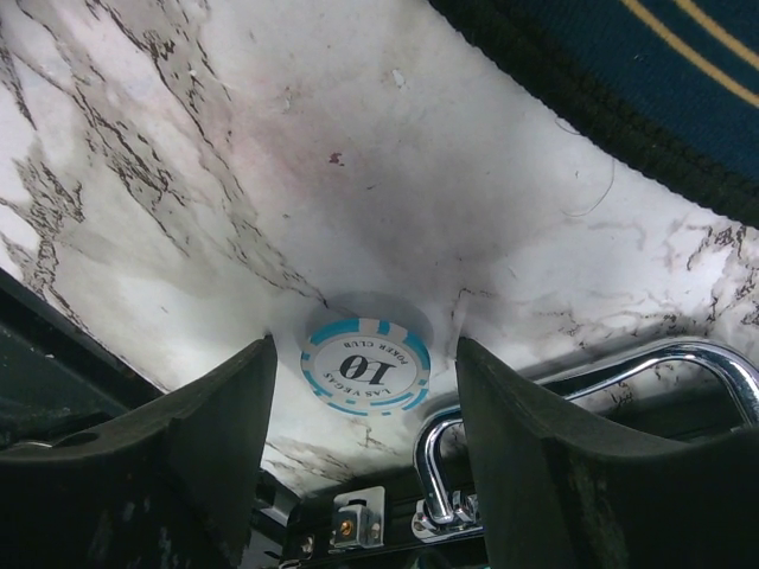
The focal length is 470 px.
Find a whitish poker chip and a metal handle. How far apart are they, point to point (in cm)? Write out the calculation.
Whitish poker chip: pixel (364, 366), depth ≈ 14.6 cm
Metal handle: pixel (733, 370), depth ≈ 12.8 cm
Gap in the image plane ≈ 10.3 cm
Depth gap = 14.6 - 12.8 = 1.8 cm
Total distance = √(gap in the image plane² + depth gap²) = √(10.3² + 1.8²) = 10.5 cm
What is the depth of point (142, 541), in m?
0.068
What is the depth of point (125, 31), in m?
0.088
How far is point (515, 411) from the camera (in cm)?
8.5
